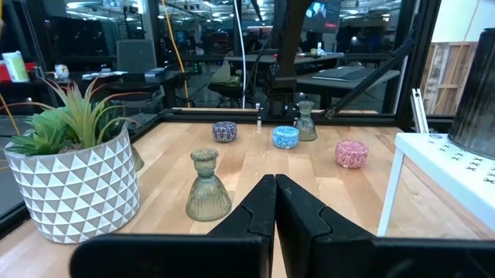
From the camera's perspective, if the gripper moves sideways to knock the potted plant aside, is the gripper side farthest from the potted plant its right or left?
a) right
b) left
a)
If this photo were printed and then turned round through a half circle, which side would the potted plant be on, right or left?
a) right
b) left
a)
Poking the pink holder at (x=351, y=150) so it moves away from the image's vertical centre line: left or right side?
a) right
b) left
b)
